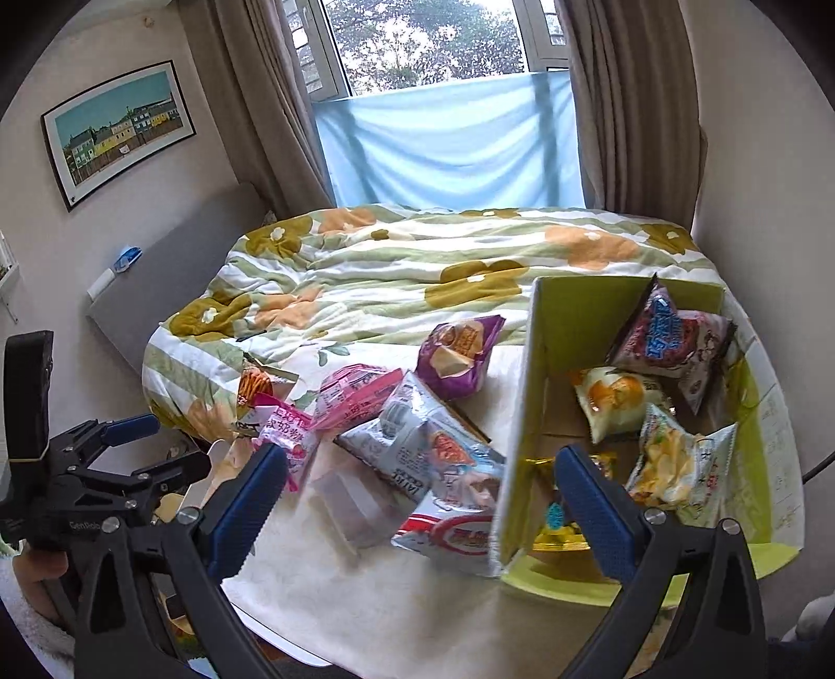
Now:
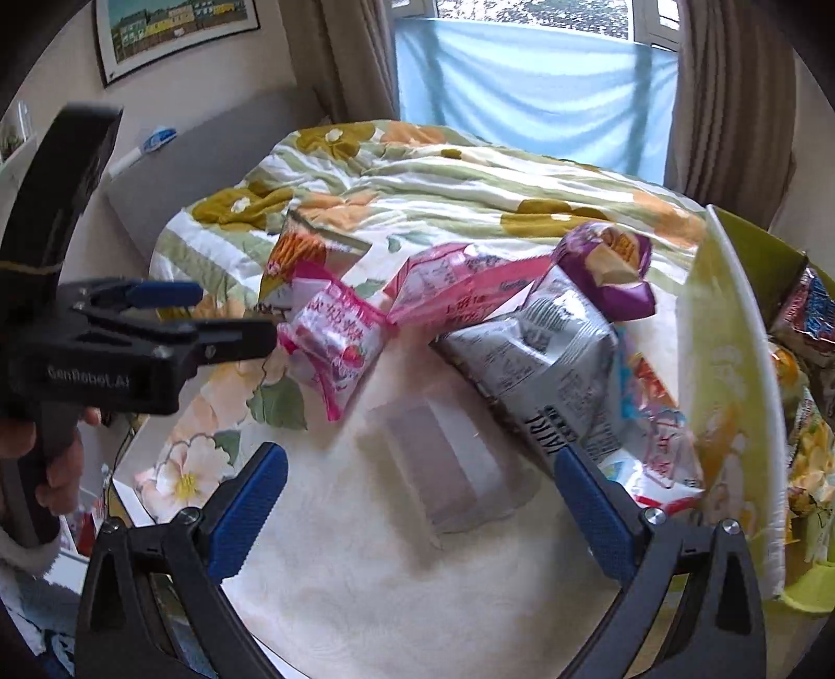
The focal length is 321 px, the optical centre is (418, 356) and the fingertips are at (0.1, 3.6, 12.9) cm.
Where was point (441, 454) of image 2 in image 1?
[347, 504]
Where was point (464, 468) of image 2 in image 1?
[361, 510]
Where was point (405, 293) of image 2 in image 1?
[317, 412]
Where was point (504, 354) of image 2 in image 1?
[368, 443]
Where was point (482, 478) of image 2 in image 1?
[371, 513]
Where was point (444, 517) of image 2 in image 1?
[356, 539]
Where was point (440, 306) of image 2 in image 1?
[340, 415]
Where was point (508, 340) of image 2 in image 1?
[369, 435]
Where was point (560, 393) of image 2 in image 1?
[400, 460]
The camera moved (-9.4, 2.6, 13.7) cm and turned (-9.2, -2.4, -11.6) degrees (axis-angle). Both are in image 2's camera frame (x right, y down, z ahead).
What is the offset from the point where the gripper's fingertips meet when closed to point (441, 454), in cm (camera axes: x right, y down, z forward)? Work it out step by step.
Match in image 1: (347, 504)
Lens distortion: too large to triangulate
Depth by eye ~ 17.6 cm
Right of the camera ~ 1.3 cm
Down from the camera ~ 5.6 cm
From the fingertips = (right, down, depth) - fingertips = (1.3, 5.6, 17.6) - (0.1, 3.6, 12.9) = (1.2, 2.0, 4.7) cm
Is that point where the fingertips would close? no
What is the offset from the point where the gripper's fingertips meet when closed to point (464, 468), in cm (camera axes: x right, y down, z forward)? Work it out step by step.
Match in image 1: (361, 510)
Lens distortion: too large to triangulate
Depth by eye ~ 16.9 cm
Right of the camera ~ 2.5 cm
Down from the camera ~ 6.3 cm
From the fingertips = (right, down, depth) - fingertips = (2.5, 6.3, 16.9) - (0.1, 3.6, 12.9) = (2.4, 2.7, 4.0) cm
Is that point where the fingertips would close? no
